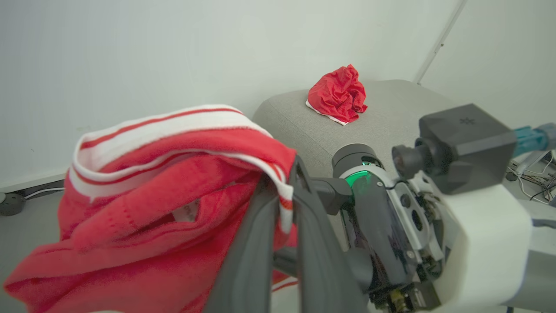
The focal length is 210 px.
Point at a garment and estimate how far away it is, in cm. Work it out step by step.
Position in the image: (336, 94)
Edge pixels: (321, 78), (357, 113)
Apparent span = √((357 - 321)² + (113 - 78)²) = 50 px
True span ≈ 14.3 cm
Depth = focal length × true span / apparent span = 210 × 14.3 / 50 = 60.1 cm
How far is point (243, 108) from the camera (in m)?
0.809
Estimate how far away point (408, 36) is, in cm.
120.4
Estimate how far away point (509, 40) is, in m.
0.933
